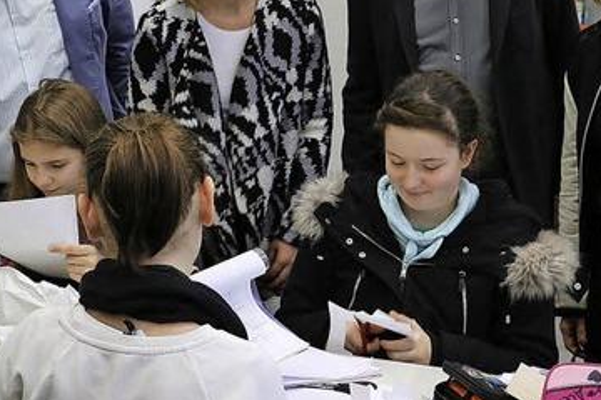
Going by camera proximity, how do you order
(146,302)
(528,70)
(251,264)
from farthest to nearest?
(528,70), (251,264), (146,302)

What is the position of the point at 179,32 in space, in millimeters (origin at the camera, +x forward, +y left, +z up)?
(3293, 294, 407)

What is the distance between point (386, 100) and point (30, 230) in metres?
0.85

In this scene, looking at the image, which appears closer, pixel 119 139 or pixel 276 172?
pixel 119 139

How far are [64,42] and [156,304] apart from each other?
1847 mm

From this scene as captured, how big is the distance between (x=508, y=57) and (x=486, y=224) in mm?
581

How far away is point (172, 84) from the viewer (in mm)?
3323

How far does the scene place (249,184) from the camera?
10.9ft

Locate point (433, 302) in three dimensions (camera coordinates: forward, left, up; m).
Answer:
(2.83, -0.28, -0.21)

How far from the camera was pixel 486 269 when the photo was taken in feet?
9.20

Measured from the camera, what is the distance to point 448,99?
2.85 metres

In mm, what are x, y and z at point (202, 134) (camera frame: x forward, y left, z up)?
(3295, 236, 160)

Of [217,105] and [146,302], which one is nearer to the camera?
[146,302]

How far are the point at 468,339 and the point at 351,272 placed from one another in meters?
0.30

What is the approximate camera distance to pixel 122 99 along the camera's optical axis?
3920mm

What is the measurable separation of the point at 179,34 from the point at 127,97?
0.34 m

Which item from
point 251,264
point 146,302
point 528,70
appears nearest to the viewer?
point 146,302

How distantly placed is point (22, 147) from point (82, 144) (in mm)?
143

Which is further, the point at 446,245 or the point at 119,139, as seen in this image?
the point at 446,245

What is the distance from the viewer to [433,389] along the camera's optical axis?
2.52m

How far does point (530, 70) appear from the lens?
323 centimetres

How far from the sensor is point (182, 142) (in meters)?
2.03

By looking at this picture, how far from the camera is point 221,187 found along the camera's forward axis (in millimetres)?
3315
